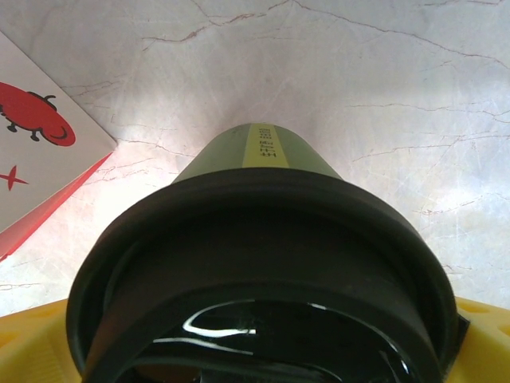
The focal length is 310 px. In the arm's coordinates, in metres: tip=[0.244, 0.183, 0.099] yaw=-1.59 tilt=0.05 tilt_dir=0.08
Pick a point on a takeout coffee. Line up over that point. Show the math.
Takeout coffee: pixel (260, 239)
Spot straight below the gripper: (255, 191)
Offset right in the picture ≈ 0.001 m
Offset up in the picture ≈ 0.039 m, ignoring height (the point only appears below the landing spot because of the viewpoint)
Picture right, in the arm's axes = (cos(yaw), sin(yaw)) = (cos(-1.59), sin(-1.59)) = (-0.019, -1.000)
Picture up, in the arm's axes = (-sin(yaw), cos(yaw)) = (1.000, -0.019)
Move = offset right × picture right + offset up × picture up = 0.001 × (-0.019, -1.000) + 0.039 × (1.000, -0.019) = (0.039, -0.002) m
New position = tip + move = (0.244, 0.183) + (0.039, -0.002) = (0.283, 0.181) m
Distance to move = √(0.039² + (-0.002)²) = 0.039 m
Lined up before the move (within 0.02 m)? 0.039 ≥ 0.02, so no
